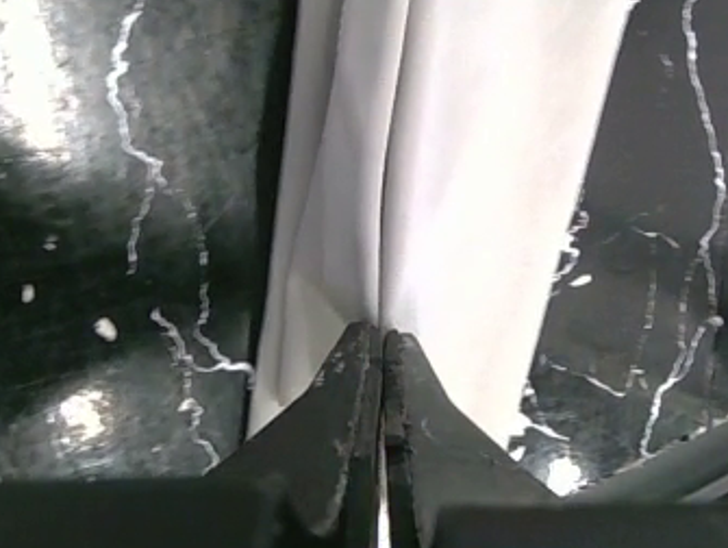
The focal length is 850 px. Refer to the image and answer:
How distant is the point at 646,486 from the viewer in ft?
0.870

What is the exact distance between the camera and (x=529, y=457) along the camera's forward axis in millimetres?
89

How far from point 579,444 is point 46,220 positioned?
6.08 inches

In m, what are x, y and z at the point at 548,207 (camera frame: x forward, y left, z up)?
(0.196, -0.043, 0.016)

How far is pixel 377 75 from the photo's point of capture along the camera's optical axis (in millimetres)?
155

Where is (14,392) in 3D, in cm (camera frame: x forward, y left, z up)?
(14.8, 6.0, -2.0)

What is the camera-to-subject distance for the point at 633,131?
8.42 inches

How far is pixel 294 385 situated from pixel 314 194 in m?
0.057

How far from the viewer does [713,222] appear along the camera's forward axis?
0.793 feet

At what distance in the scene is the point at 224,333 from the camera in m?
0.167

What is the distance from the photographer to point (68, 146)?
142 mm

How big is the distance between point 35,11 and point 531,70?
102 millimetres

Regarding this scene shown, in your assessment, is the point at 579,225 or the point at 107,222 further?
the point at 579,225

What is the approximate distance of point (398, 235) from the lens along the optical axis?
0.547ft

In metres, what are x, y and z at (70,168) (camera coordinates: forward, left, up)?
(0.143, 0.049, 0.018)

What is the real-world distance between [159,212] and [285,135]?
0.091ft

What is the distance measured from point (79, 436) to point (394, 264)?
0.217 ft

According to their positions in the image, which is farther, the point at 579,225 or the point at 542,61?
the point at 579,225

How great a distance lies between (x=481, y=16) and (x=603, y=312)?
9.2 cm

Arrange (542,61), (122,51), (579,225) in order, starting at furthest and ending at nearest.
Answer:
(579,225) > (542,61) > (122,51)

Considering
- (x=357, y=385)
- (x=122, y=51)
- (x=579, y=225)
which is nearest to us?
(x=357, y=385)

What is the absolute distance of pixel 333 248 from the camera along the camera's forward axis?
16.1cm
